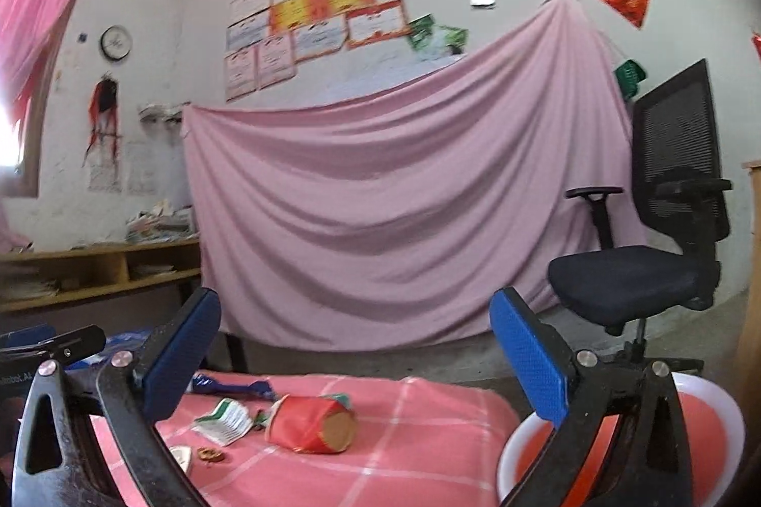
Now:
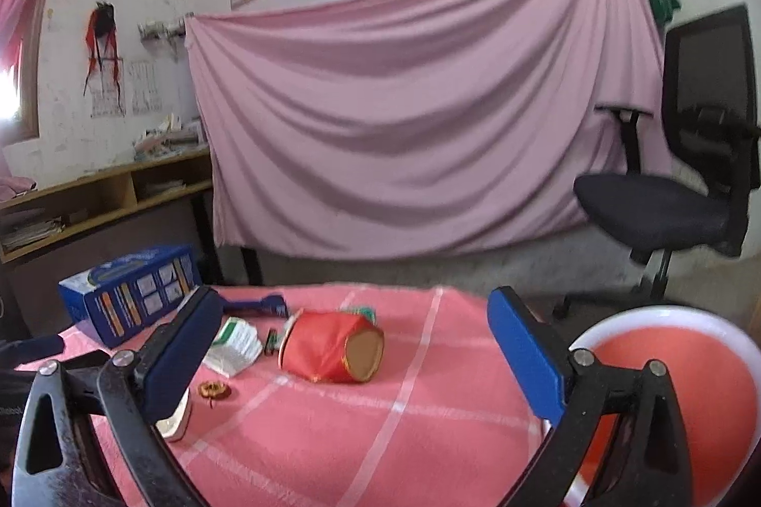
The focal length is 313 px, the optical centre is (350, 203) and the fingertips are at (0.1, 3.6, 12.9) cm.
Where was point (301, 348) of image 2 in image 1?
[285, 425]
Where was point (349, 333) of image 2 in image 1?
[326, 414]
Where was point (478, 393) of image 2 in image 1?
[439, 461]
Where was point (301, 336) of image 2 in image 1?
[286, 415]
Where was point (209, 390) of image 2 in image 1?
[206, 454]
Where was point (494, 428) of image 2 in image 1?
[452, 487]
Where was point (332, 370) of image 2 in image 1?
[311, 443]
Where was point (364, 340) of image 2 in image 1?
[339, 420]
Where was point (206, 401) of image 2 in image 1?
[204, 462]
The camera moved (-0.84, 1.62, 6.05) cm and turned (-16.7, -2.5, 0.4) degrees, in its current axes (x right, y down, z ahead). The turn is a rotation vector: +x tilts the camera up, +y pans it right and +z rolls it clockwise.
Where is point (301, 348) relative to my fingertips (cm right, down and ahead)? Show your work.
Same point in image 1: (285, 425)
Lens distortion: too large to triangulate
Depth by eye ≈ 24.7 cm
Right of the camera ≈ -4.2 cm
Down from the camera ≈ 12.5 cm
Offset = (right, down, depth) - fingertips = (-4.2, 12.5, 24.7) - (0.1, 3.6, 12.9) = (-4.3, 8.9, 11.8) cm
If I closed now, would that point be between the fingertips? no
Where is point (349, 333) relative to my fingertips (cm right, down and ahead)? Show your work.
Same point in image 1: (326, 414)
Lens distortion: too large to triangulate
Depth by eye ≈ 23.1 cm
Right of the camera ≈ -0.1 cm
Down from the camera ≈ 10.2 cm
Offset = (right, down, depth) - fingertips = (-0.1, 10.2, 23.1) - (0.1, 3.6, 12.9) = (-0.2, 6.6, 10.2) cm
If I closed now, would that point be between the fingertips? no
